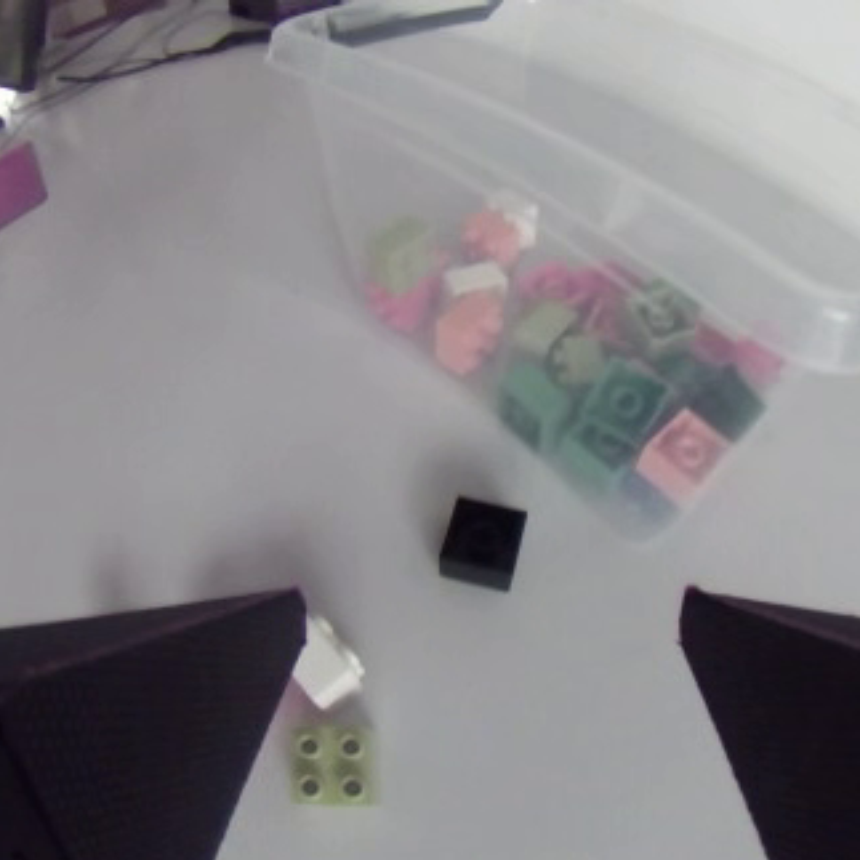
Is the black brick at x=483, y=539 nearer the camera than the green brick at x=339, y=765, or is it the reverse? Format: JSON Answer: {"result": "green brick"}
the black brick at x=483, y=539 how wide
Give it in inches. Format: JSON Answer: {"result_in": 1.2}
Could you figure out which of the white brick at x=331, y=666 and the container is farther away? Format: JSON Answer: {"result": "container"}
